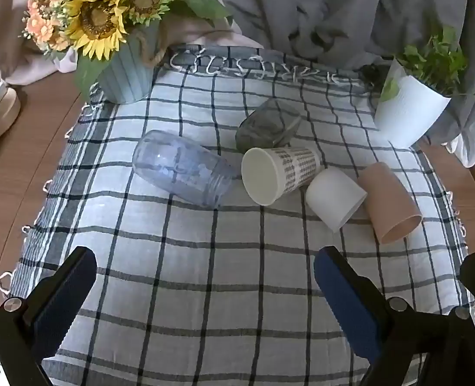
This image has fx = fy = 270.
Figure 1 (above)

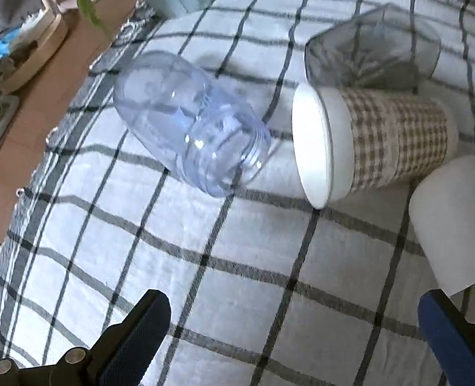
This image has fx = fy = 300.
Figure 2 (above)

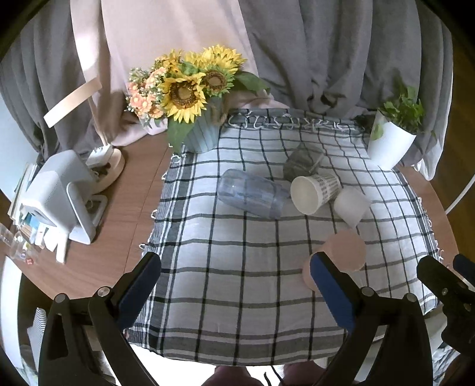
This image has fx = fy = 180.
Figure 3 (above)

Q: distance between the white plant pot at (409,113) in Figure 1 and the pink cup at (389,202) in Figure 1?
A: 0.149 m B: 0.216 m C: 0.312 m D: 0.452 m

B

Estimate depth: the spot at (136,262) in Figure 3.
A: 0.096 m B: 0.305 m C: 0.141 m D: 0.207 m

B

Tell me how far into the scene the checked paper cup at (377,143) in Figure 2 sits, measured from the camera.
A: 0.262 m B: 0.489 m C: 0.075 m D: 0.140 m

D

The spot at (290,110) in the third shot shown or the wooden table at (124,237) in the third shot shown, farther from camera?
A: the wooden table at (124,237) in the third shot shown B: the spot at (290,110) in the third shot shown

B

